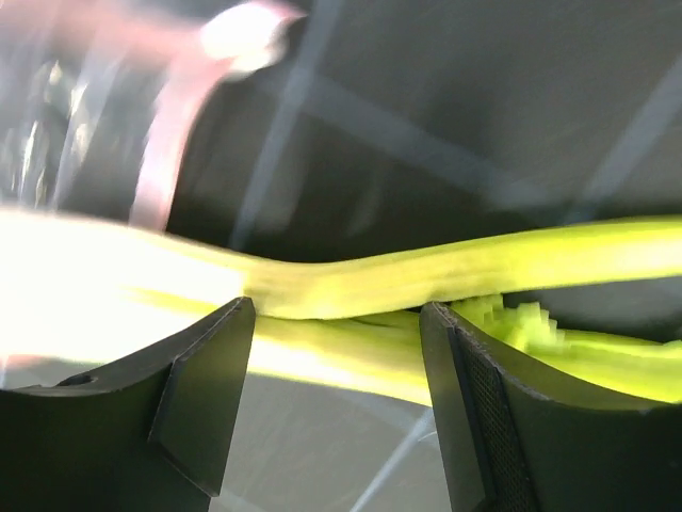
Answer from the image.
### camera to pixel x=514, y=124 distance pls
137 millimetres

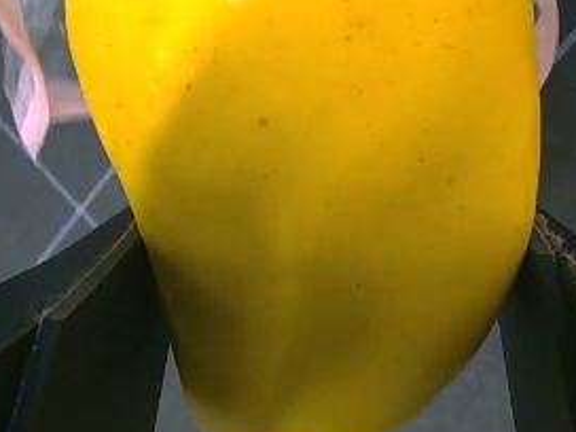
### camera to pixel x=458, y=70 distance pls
95 millimetres

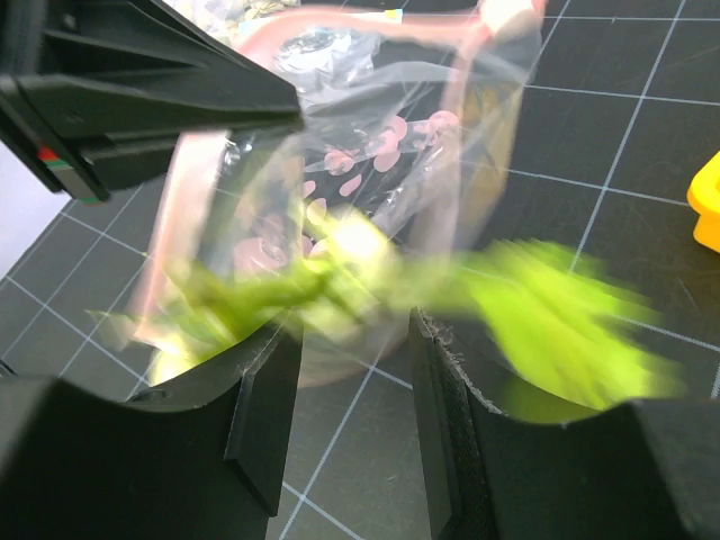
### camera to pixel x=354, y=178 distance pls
442 millimetres

